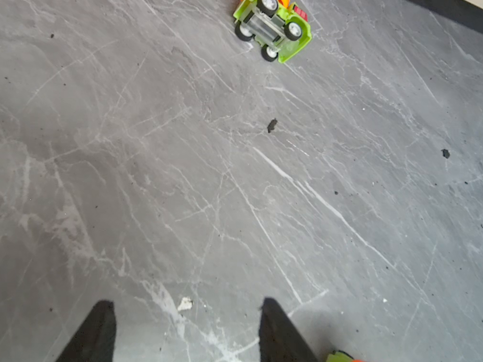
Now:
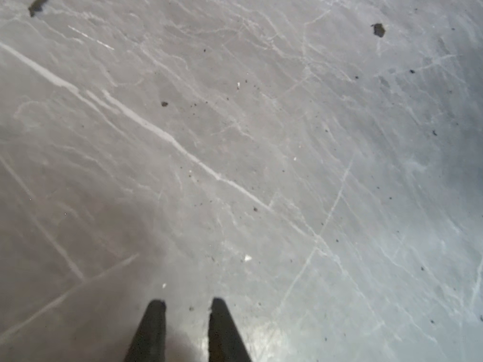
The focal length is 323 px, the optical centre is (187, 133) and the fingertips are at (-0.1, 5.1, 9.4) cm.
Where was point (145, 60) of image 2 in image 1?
[324, 163]
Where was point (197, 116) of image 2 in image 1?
[353, 202]
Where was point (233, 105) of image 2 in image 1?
[371, 197]
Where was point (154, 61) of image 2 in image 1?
[329, 165]
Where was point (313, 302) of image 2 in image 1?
[423, 336]
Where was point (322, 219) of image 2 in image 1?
[424, 279]
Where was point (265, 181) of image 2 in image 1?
[391, 249]
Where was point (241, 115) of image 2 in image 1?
[375, 204]
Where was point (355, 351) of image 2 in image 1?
out of view
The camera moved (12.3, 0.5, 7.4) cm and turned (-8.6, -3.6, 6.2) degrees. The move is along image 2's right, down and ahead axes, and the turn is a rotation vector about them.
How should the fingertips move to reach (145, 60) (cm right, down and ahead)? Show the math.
In image 1: (324, 163)
Lens distortion: small
Without the rotation = (324, 163) rotated by (8.6, 3.6, -6.2) degrees = (349, 98)
Disparity in x = 349 - 145 = 204 px
Pixels from centre = 349 - 187 = 162 px
Depth = (focal length × move right - pixels from centre × move ahead) / disparity = (323 × 12.3 - 162 × 7.4) / 204 = (3972.9 - 1198.8) / 204 = 2774.1 / 204 = 13.6 cm
Right of the camera ≈ -1.8 cm
Down from the camera ≈ -2.9 cm
Offset = (right, down, depth) - fingertips = (-1.8, -2.9, 13.6) - (-0.1, 5.1, 9.4) = (-1.7, -8.0, 4.2) cm
Would closing now pinch that exact spot? no
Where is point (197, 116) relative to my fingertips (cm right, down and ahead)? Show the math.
In image 1: (353, 202)
Lens distortion: small
Without the rotation = (353, 202) rotated by (8.6, 3.6, -6.2) degrees = (381, 135)
Disparity in x = 381 - 197 = 184 px
Pixels from centre = 381 - 187 = 194 px
Depth = (focal length × move right - pixels from centre × move ahead) / disparity = (323 × 12.3 - 194 × 7.4) / 184 = (3972.9 - 1435.6) / 184 = 2537.3 / 184 = 13.8 cm
Right of the camera = (x - centre x) × depth / focal length = (197 - 187) × 13.8 / 323 = 0.4 cm
Down from the camera = (y - centre y) × depth / focal length = (116 - 133) × 13.8 / 323 = -0.7 cm
Offset = (right, down, depth) - fingertips = (0.4, -0.7, 13.8) - (-0.1, 5.1, 9.4) = (0.5, -5.8, 4.4) cm
Would closing now pinch that exact spot? no
